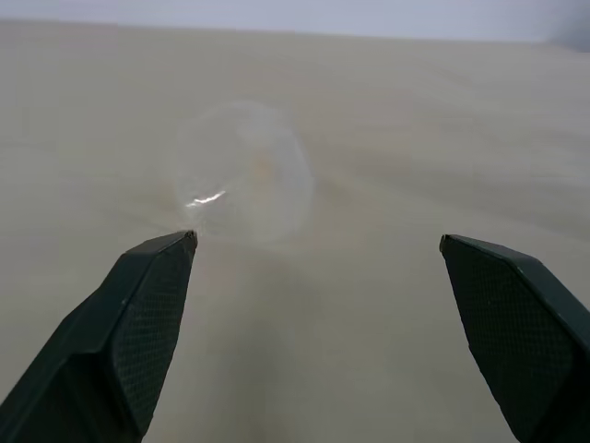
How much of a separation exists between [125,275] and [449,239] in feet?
0.262

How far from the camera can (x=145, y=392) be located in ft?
0.221

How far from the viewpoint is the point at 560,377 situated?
59 mm

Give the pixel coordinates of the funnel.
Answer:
(241, 171)

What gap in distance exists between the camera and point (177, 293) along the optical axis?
8.6 cm

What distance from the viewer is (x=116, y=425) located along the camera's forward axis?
0.207 ft

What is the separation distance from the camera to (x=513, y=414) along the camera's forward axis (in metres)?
0.070

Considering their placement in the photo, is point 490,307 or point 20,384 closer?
point 20,384

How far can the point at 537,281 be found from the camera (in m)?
0.067

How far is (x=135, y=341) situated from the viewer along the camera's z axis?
6.4 centimetres

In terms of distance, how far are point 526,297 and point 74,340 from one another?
0.079m

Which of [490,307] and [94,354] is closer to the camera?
[94,354]

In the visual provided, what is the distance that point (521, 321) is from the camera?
6.8cm

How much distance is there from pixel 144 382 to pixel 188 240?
38mm

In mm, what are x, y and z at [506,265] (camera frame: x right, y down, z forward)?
(43, 9, 73)

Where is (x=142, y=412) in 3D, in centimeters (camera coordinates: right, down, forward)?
(-2.8, 3.5, 6.6)
